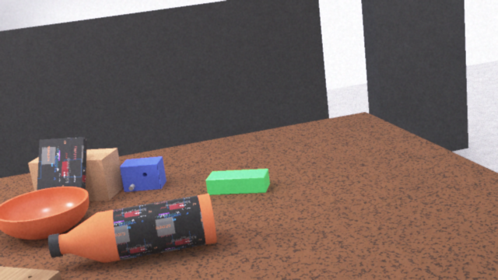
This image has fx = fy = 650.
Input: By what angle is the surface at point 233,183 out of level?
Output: 90 deg.
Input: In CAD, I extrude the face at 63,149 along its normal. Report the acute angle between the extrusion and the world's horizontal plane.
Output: 27 deg.
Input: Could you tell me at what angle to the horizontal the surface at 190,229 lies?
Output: 86 deg.
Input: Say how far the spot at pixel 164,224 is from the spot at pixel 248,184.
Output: 23.7 centimeters.
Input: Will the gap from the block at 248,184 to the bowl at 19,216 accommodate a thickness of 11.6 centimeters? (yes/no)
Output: Yes.
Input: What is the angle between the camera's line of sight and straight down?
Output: 74 deg.
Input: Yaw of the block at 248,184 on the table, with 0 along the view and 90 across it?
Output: 77 deg.
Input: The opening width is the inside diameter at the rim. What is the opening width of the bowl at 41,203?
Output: 13.3 centimeters.
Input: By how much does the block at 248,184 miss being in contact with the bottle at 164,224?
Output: 14.4 centimeters.
